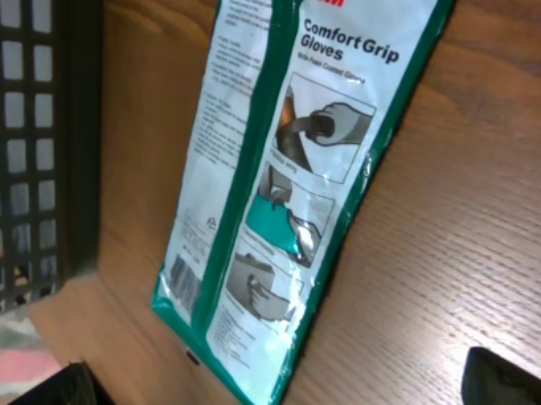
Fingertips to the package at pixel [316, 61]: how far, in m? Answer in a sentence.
The distance from the fingertips to the package at pixel [316, 61] is 0.158 m.

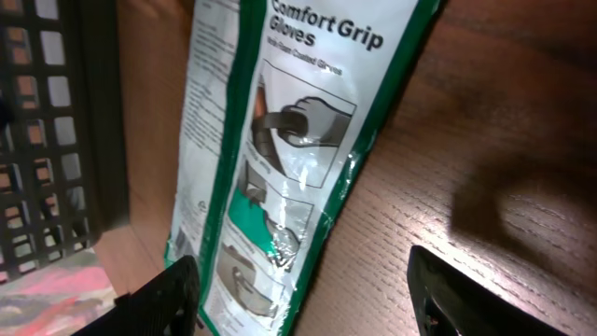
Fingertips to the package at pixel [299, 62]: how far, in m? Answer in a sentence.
The distance from the fingertips to the package at pixel [299, 62] is 0.078 m.

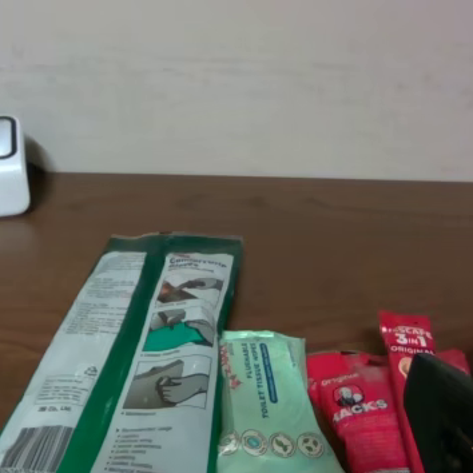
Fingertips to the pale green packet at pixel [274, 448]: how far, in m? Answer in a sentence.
The distance from the fingertips to the pale green packet at pixel [274, 448] is 0.162 m.

